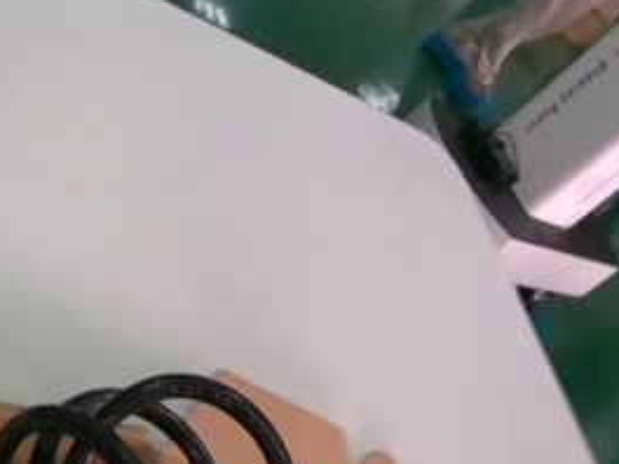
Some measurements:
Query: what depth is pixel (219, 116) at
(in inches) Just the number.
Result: 27.7
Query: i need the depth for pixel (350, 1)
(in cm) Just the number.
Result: 285.7
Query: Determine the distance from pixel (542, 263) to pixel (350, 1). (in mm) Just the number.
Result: 1207
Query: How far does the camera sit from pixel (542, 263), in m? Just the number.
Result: 2.036
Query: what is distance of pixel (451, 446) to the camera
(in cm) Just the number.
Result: 63.4
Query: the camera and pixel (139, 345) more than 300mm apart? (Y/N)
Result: Y
